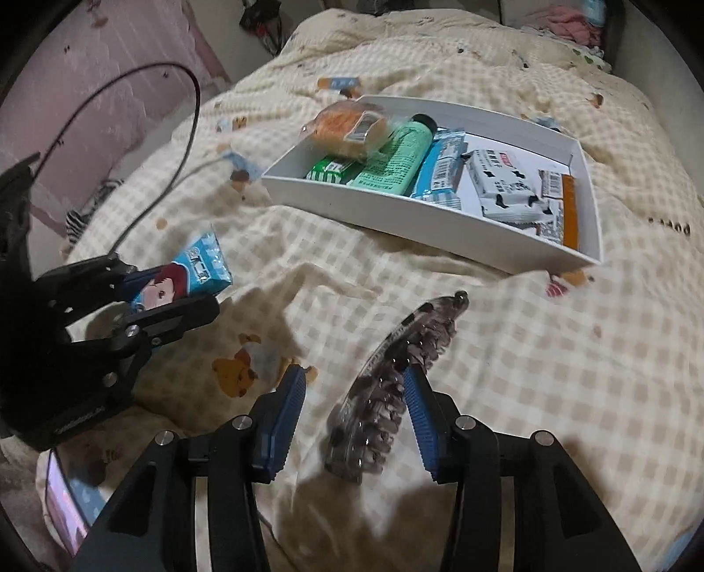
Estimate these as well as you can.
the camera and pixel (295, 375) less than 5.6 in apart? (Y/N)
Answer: Y
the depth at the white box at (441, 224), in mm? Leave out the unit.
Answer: 156
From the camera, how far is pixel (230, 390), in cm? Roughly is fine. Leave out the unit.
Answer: 15
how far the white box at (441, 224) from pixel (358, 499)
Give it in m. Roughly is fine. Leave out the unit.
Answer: 0.16
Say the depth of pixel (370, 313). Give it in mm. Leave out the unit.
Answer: 180
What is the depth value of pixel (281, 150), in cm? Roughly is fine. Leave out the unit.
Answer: 24
